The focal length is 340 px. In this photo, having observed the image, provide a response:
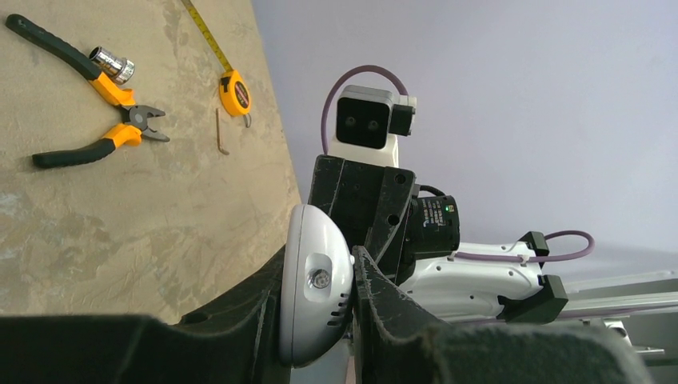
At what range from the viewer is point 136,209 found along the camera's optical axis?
307mm

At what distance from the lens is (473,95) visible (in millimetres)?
690

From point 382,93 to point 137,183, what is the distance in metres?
0.235

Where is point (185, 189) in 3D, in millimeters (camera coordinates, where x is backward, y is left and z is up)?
(-378, 175, 6)

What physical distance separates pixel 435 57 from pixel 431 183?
0.262m

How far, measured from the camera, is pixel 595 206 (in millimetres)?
736

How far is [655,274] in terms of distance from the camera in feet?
2.542

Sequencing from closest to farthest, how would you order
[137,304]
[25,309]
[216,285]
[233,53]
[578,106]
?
[25,309]
[137,304]
[216,285]
[233,53]
[578,106]

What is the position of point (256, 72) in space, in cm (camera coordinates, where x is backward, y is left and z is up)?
(-62.1, 16.0, 22.2)

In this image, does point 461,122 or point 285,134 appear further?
point 285,134

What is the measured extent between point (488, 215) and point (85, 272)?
28.85 inches

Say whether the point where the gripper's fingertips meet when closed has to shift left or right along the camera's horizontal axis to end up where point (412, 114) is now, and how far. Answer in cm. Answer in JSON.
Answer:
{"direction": "right", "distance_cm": 6.0}

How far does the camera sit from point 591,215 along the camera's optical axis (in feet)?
2.439

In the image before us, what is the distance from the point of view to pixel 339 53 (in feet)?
2.300

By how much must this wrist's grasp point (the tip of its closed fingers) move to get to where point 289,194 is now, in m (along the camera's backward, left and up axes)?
(-0.540, 0.103, 0.025)

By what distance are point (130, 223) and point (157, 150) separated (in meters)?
0.084

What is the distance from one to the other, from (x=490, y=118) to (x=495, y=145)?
5.9 cm

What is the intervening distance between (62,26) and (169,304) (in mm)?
249

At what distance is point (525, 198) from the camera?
749 mm

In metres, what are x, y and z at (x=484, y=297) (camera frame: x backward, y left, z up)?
(-0.443, -0.181, -0.132)

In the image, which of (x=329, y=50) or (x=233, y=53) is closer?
(x=233, y=53)

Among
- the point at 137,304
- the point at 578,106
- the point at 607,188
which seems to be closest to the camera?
the point at 137,304

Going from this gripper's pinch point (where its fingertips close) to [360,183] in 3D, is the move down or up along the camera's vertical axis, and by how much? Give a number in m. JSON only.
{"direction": "up", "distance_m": 0.033}

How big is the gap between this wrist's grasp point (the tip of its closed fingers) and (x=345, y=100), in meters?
0.144

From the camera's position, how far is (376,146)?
275mm

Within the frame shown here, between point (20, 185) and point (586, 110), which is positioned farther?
point (586, 110)

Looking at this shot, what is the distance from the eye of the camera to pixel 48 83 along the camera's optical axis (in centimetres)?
24.7
